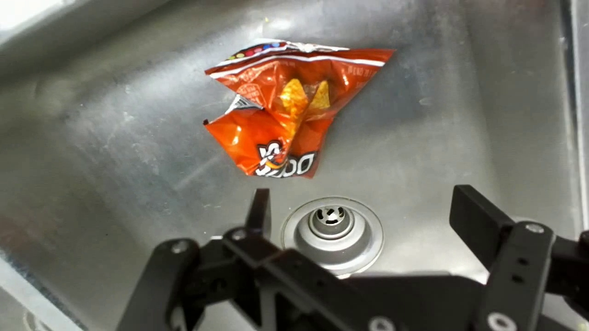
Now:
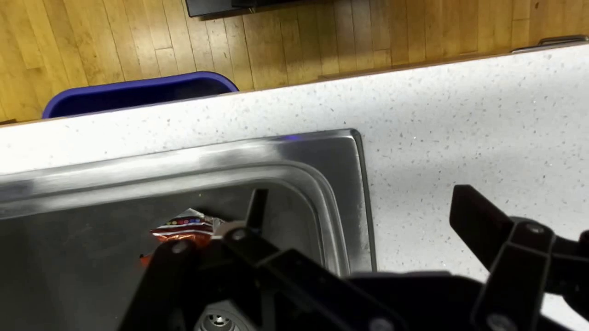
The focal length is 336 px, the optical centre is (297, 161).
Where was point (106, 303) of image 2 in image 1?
[186, 217]
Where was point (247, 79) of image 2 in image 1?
out of view
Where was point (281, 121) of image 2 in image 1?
out of view
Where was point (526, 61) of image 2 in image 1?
out of view
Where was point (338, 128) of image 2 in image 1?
out of view
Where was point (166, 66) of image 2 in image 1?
out of view
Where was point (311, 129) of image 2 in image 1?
out of view
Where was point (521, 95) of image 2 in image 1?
out of view
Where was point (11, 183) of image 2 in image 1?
out of view
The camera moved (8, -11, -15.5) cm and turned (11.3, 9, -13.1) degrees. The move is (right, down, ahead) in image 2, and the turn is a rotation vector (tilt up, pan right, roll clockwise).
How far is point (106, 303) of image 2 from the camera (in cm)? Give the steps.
Match in image 1: (186, 217)
Lens distortion: small
Without the rotation = (186, 217) rotated by (-11.3, -9, 13.1) degrees = (97, 258)
Disparity in y = 258 - 303 = -45 px
Pixels from centre = 258 - 161 = 97 px
Depth = (focal length * move down - pixels from centre * move ahead) / disparity = (336 * (-11) - 97 * (-15.5)) / (-45) = (-3696 - (-1503.5)) / (-45) = -2192.5 / (-45) = 48.7 cm
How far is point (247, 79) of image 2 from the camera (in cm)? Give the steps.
Match in image 1: out of view, so can't triangulate
Estimated depth ≈ 114.1 cm
